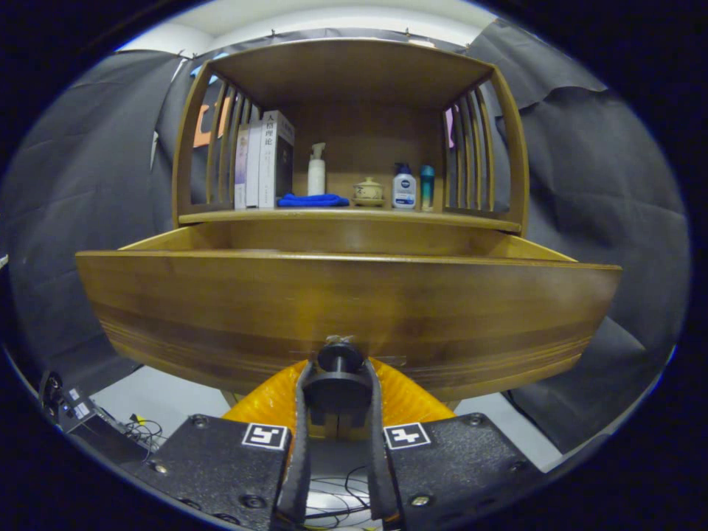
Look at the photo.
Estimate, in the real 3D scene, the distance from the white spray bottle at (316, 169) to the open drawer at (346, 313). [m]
roughly 0.532 meters
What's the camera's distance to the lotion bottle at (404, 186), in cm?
roughly 58.4 centimeters
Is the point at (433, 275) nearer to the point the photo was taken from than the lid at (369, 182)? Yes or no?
yes
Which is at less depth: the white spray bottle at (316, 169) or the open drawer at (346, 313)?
the open drawer
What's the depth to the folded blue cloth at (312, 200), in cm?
roughly 48.9 centimeters
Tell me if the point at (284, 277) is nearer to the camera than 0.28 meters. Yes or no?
yes
